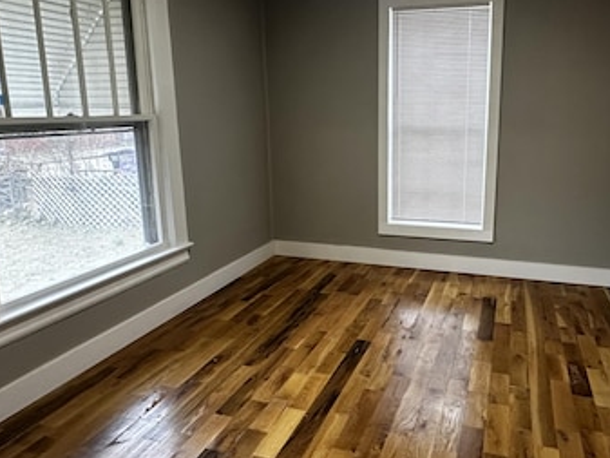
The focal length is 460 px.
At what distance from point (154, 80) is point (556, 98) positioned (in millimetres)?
2743

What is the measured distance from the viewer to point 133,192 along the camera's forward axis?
298cm

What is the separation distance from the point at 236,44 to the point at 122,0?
0.97 m

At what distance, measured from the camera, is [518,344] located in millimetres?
2563

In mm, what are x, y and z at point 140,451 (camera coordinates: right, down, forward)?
(-617, 870, 2056)

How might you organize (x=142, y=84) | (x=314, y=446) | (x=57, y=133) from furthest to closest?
(x=142, y=84)
(x=57, y=133)
(x=314, y=446)

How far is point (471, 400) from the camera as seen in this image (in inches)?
84.1

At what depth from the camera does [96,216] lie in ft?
8.99

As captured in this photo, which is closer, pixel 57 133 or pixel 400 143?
pixel 57 133

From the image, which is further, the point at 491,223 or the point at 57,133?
the point at 491,223

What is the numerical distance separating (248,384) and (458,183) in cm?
223

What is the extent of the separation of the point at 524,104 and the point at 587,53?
552 mm

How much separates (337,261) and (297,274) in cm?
44

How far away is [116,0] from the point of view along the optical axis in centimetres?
270

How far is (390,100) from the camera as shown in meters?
3.62

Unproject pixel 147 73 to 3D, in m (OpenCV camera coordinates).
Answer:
(-0.90, -0.94, 2.87)

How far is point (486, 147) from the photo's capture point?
3.37 metres

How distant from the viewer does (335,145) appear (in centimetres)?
392

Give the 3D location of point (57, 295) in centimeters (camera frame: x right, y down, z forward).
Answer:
(-114, 30, 248)

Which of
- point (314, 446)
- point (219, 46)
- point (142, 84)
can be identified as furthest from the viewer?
point (219, 46)

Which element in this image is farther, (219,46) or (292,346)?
(219,46)

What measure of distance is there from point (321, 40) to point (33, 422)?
3.06 metres

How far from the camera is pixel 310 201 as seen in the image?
416cm
